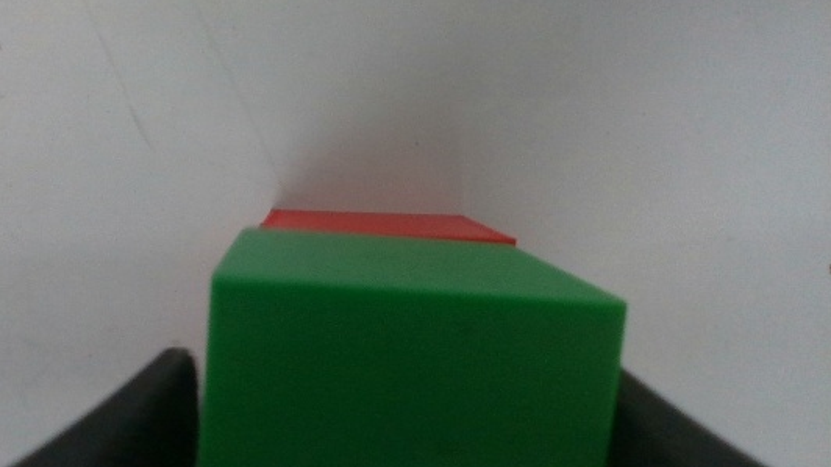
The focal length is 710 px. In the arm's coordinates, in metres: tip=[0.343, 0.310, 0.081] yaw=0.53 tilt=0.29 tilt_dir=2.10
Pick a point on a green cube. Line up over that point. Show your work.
Green cube: pixel (411, 360)
Spot straight below the gripper: (377, 408)
Error right in the picture ≈ 0.002 m
Error up in the picture ≈ 0.016 m
Picture right, in the arm's axes = (cos(yaw), sin(yaw)) = (cos(0.53), sin(0.53)) = (0.863, 0.506)
Picture up, in the arm's axes = (-sin(yaw), cos(yaw)) = (-0.506, 0.863)
Move = error right · picture right + error up · picture up = 0.002 · (0.863, 0.506) + 0.016 · (-0.506, 0.863) = (-0.006, 0.015) m
Target = tip + move = (0.343, 0.310) + (-0.006, 0.015) = (0.337, 0.325) m
Distance to move = √((-0.006)² + 0.015²) = 0.016 m
Lined up already (within 0.02 m)? 0.016 < 0.02, so yes
